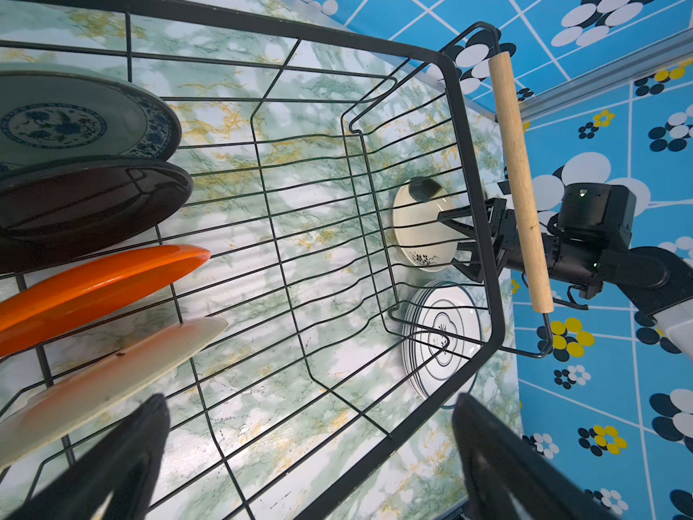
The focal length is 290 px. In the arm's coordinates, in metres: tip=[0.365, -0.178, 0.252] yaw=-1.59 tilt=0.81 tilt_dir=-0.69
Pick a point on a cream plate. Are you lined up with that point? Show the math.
Cream plate: pixel (91, 395)
Where the gripper would land if lowered vertically: (212, 349)
Offset right in the image ≈ -0.061 m
Offset up in the image ≈ -0.012 m
Image right, in the arm's axes = (cos(yaw), sin(yaw)) = (cos(-1.59), sin(-1.59)) = (-0.019, -1.000)
Image up, in the arm's axes = (-sin(yaw), cos(yaw)) = (1.000, -0.019)
Move = offset right * image right + offset up * image up = -0.061 * (-0.019, -1.000) + (-0.012) * (1.000, -0.019) = (-0.011, 0.061) m
Goal = tip + move = (0.365, -0.178) + (-0.011, 0.061) = (0.354, -0.117) m
Distance to move = sqrt((-0.011)^2 + 0.061^2) = 0.062 m
Lined up (within 0.02 m)? 0.062 >= 0.02, so no
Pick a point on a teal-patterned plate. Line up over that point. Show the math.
Teal-patterned plate: pixel (28, 121)
Where the gripper would land if lowered vertically: (212, 349)
Offset right in the image ≈ -0.105 m
Offset up in the image ≈ 0.129 m
Image right, in the arm's axes = (cos(yaw), sin(yaw)) = (cos(-1.59), sin(-1.59)) = (-0.019, -1.000)
Image up, in the arm's axes = (-sin(yaw), cos(yaw)) = (1.000, -0.019)
Move = offset right * image right + offset up * image up = -0.105 * (-0.019, -1.000) + 0.129 * (1.000, -0.019) = (0.131, 0.103) m
Goal = tip + move = (0.365, -0.178) + (0.131, 0.103) = (0.496, -0.075) m
Distance to move = sqrt(0.131^2 + 0.103^2) = 0.167 m
Lined up before the move (within 0.02 m)? 0.167 >= 0.02, so no
